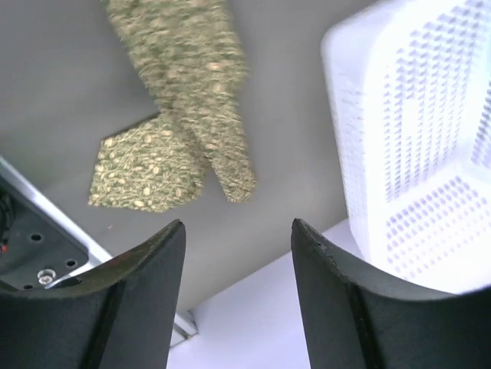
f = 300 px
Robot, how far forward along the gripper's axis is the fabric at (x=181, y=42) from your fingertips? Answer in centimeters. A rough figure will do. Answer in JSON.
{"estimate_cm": 13}
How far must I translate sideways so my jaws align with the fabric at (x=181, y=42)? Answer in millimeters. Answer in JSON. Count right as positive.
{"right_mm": -40}
